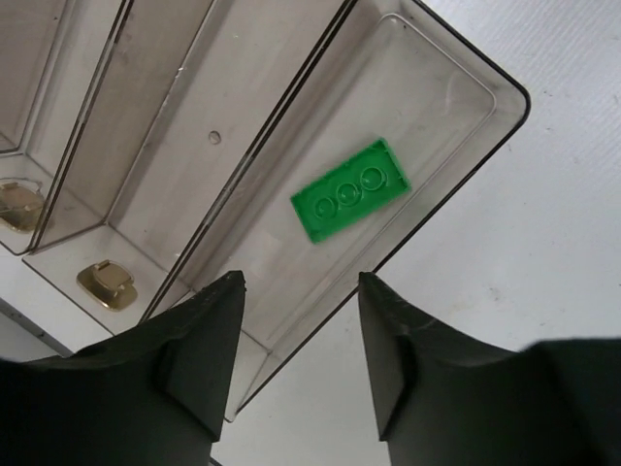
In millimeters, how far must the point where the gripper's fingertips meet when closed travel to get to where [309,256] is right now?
97

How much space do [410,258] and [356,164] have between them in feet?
0.22

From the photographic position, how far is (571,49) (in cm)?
17.4

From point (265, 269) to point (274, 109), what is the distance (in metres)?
0.10

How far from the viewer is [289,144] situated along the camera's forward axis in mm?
224

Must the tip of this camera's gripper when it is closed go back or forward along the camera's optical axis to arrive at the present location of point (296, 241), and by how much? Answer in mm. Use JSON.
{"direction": "forward", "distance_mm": 96}

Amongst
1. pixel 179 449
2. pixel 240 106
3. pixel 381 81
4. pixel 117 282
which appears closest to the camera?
pixel 179 449

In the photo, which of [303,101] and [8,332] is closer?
[303,101]

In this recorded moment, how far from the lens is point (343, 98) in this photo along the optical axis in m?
0.21

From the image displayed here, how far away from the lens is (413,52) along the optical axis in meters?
0.19

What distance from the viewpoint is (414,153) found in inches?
8.17

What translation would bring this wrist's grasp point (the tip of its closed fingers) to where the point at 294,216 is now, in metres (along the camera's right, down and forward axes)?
(-0.006, -0.030, 0.090)

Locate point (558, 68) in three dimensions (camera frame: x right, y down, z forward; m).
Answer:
(0.116, -0.081, 0.178)

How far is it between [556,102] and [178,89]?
208mm

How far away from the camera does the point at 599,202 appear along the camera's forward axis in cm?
19.3

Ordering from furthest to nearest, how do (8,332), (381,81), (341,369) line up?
(8,332) > (341,369) > (381,81)

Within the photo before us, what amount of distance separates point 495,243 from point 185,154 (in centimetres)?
19.6

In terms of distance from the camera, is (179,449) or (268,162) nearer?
(179,449)

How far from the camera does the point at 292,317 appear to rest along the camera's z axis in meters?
0.27

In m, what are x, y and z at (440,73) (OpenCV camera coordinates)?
(0.064, -0.084, 0.191)

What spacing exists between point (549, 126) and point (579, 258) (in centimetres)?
7.4

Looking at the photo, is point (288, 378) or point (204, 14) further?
point (288, 378)

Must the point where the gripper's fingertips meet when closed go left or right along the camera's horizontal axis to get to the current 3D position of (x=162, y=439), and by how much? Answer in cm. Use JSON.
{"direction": "left", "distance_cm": 2.4}

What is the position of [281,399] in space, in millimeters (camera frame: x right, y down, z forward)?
(-25, 126, 297)

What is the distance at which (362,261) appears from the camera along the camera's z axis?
238 mm

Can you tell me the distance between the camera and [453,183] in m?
0.21

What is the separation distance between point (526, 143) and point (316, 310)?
159mm
